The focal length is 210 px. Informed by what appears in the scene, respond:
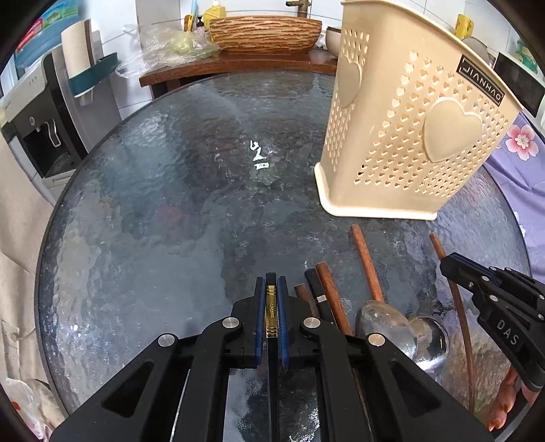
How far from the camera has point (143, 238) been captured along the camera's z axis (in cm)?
14.8

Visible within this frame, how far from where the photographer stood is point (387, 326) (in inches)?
4.20

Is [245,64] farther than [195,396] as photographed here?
Yes

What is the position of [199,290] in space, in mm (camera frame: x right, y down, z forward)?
(-49, 41, 130)

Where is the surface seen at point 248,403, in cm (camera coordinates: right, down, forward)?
(-1.4, 10.6, 9.3)

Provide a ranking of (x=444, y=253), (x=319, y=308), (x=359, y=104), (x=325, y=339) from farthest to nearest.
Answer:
(x=444, y=253)
(x=319, y=308)
(x=359, y=104)
(x=325, y=339)

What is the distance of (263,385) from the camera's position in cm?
10.0

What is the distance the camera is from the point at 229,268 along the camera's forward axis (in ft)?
0.46

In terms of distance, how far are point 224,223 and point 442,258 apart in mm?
187

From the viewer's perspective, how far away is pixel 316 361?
0.212 ft

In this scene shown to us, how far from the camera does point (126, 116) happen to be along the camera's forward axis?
579 millimetres

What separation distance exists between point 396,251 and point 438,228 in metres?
0.07

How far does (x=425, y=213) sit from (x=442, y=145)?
92mm

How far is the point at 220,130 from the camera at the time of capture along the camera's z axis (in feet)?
0.74

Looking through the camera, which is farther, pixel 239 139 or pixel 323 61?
pixel 323 61

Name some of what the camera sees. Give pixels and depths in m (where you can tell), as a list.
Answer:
- round glass table (143,211)
- cream utensil holder (405,136): 0.096 m
- black gold-banded chopstick (271,306)

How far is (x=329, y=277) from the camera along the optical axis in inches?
5.23

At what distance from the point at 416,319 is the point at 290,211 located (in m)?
0.13
